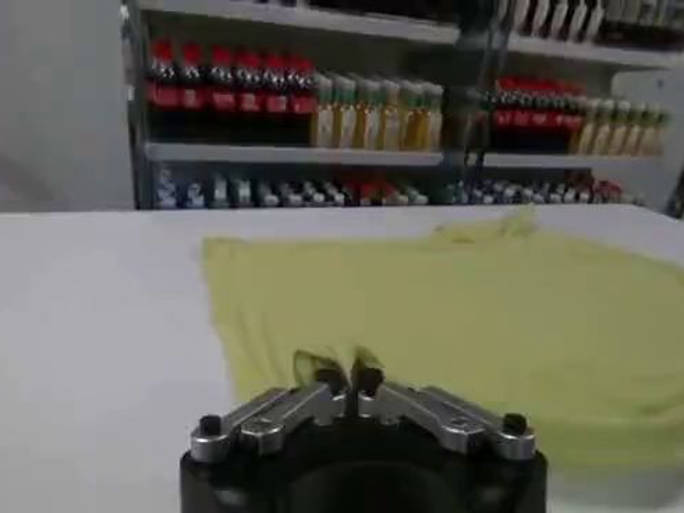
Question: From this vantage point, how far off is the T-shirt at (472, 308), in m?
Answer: 0.414 m or so.

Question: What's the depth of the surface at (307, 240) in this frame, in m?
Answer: Its depth is about 0.519 m.

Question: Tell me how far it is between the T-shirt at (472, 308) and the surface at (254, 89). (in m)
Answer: Around 1.022 m, point to point.

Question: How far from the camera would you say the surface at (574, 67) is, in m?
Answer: About 1.899 m.

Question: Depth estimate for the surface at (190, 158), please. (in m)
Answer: Roughly 1.241 m from the viewpoint.

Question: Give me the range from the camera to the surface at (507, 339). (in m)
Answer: Roughly 0.368 m.

